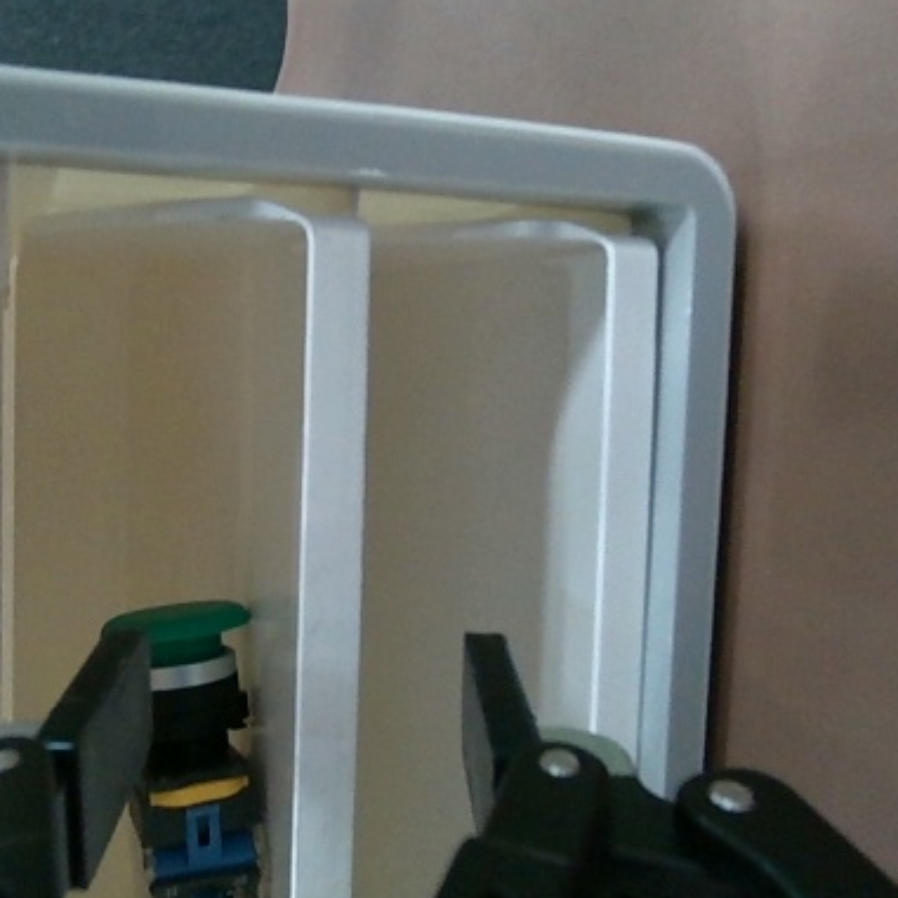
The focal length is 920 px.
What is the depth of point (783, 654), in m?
0.184
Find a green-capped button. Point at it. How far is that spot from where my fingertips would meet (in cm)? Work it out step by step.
Where the fingertips would meet: at (301, 709), depth ~ 16.4 cm
Green-capped button: at (180, 630), depth ~ 23.2 cm
Ahead = object depth - fingertip depth = 23.2 - 16.4 = 6.8 cm
Right of the fingertips ~ -3.5 cm
Down from the fingertips ~ 0.6 cm
Straight-line distance = sqrt(ahead**2 + right**2 + down**2) = sqrt(6.8**2 + (-3.5)**2 + 0.6**2) = 7.7 cm
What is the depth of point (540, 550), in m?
0.221
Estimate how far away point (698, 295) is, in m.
0.193
